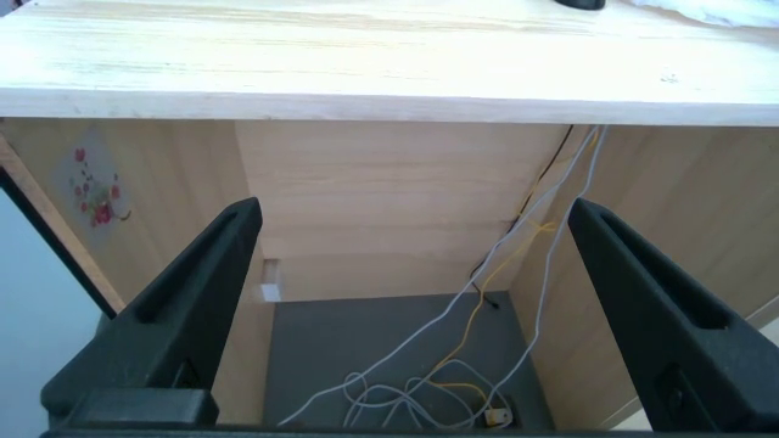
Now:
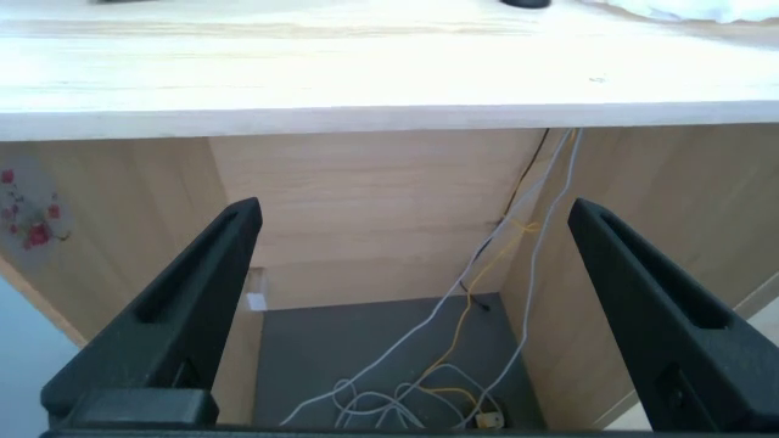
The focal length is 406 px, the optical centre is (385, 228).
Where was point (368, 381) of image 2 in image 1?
[379, 375]
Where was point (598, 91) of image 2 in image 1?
[668, 92]
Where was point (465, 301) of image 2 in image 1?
[477, 298]
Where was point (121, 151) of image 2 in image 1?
[167, 135]
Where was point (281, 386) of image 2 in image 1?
[293, 377]
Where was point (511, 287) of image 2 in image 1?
[522, 286]
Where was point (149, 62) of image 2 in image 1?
[234, 46]
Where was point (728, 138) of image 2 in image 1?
[759, 144]
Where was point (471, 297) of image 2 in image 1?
[483, 295]
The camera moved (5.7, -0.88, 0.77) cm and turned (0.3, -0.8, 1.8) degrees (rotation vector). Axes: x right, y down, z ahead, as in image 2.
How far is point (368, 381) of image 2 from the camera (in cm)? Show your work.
Same point in image 1: (379, 375)
Lens distortion: small
Corrected for the turn = (379, 375) rotated by (-0.3, 0.8, -1.8) degrees = (389, 377)
Shift in x = 389 - 368 = 21 px
Pixels from centre = 389 - 385 = 4 px
Depth = (focal length × move right - pixels from centre × move ahead) / shift = (406 × 5.7 - 4 × 0.77) / 21 = (2314.2 - 3.08) / 21 = 2311.12 / 21 = 110.1 cm
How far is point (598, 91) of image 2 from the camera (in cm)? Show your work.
Same point in image 1: (668, 92)
Lens distortion: small
Corrected for the turn = (668, 92) rotated by (-0.3, 0.8, -1.8) degrees = (672, 84)
Shift in x = 672 - 598 = 74 px
Pixels from centre = 672 - 385 = 287 px
Depth = (focal length × move right - pixels from centre × move ahead) / shift = (406 × 5.7 - 287 × 0.77) / 74 = (2314.2 - 220.99) / 74 = 2093.21 / 74 = 28.3 cm
